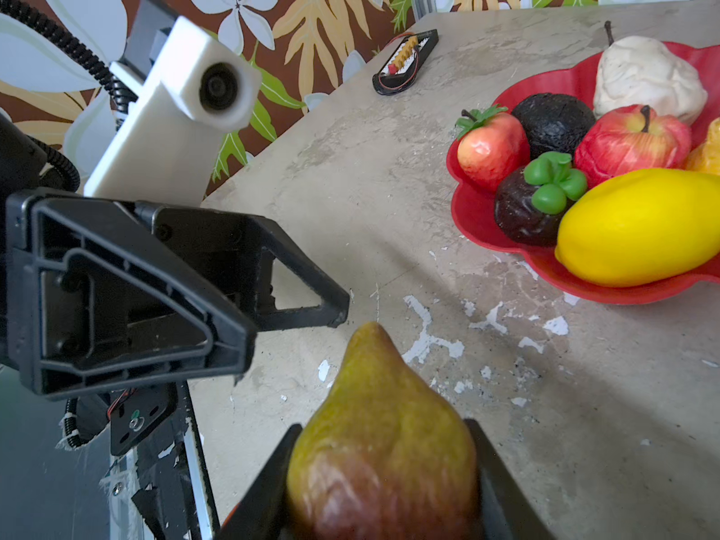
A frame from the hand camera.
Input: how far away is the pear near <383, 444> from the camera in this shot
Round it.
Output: 7 centimeters
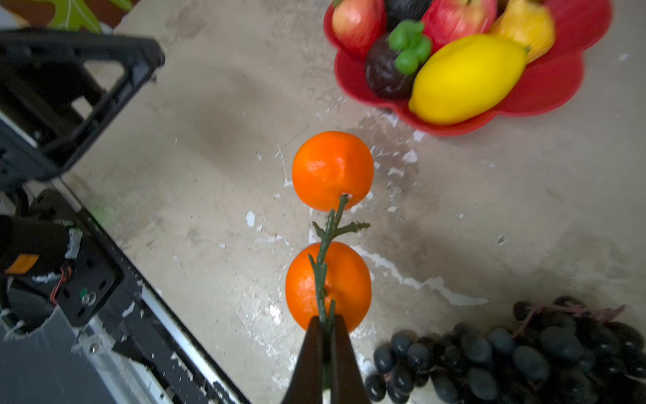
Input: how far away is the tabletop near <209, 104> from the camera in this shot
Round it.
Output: 32 centimeters
